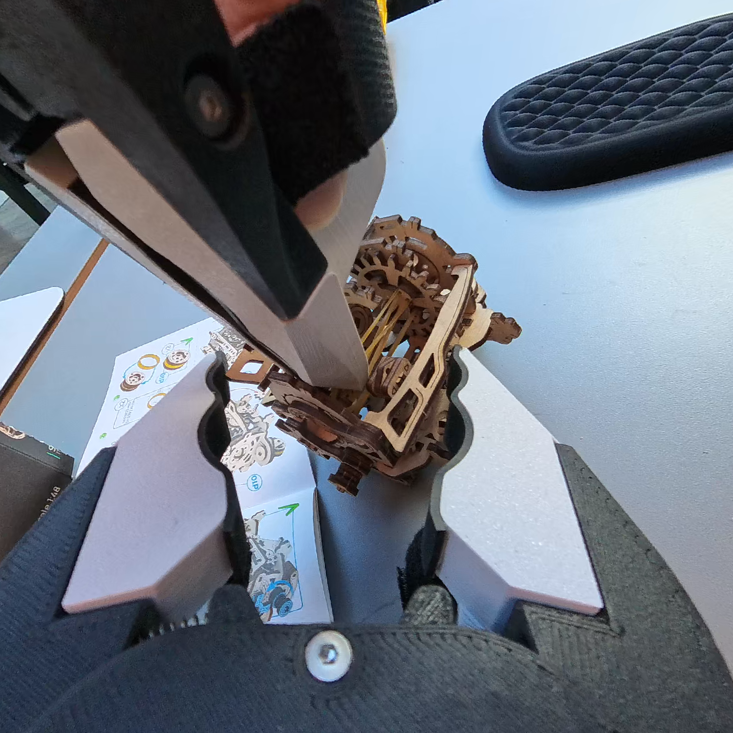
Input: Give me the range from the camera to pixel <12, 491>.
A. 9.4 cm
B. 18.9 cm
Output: B
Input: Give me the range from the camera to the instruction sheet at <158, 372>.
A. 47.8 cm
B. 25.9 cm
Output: B
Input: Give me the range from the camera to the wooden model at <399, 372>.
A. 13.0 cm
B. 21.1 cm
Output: A
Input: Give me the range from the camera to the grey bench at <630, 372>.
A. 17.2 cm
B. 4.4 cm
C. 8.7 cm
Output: A
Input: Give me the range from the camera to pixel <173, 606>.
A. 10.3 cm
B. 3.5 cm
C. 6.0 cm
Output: C
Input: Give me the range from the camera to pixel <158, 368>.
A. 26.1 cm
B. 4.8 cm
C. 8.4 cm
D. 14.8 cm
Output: A
